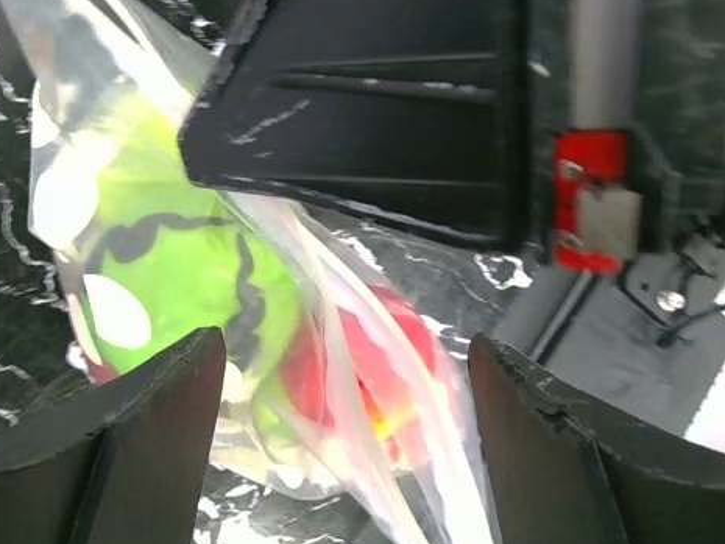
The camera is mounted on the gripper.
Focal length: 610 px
Find the real distance, not the image one, between point (512, 518) and point (161, 474). Tell me briefly.
Answer:
Somewhere around 6.2 cm.
is point (300, 522) more distant from the lens than point (161, 474)
Answer:
Yes
For point (512, 518) and point (7, 158), whose distance to the camera is larger? Answer in a sentence.
Answer:
Point (7, 158) is farther.
I want to know how far point (501, 239) is from the camera. Tell me briefly.
Answer:
Maybe 9.1 cm.
depth from camera for point (576, 234)
Answer in a sentence.
Answer:
The depth is 7.9 cm.
How distant is point (7, 158) from point (300, 522)? Tell me briefly.
Answer:
26.4 cm
At what distance from the camera does point (412, 17) appear? Answer in a sentence.
Answer:
I'd say 9.0 cm.
